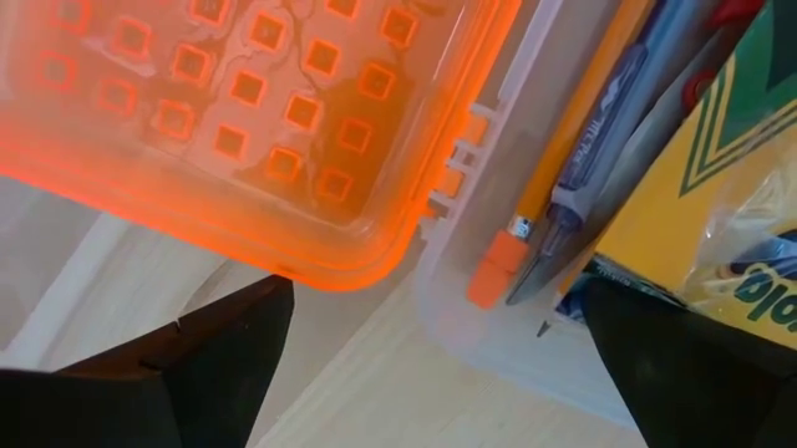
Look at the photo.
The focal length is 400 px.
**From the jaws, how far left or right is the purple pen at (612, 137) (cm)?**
It comes to 4.4 centimetres to the right.

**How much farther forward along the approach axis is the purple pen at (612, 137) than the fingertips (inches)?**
0.3 inches in the pointing direction.

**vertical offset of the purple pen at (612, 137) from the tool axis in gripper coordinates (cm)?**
Move the gripper 4.2 centimetres up.

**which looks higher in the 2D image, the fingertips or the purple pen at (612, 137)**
In the 2D image, the purple pen at (612, 137) appears higher than the fingertips.

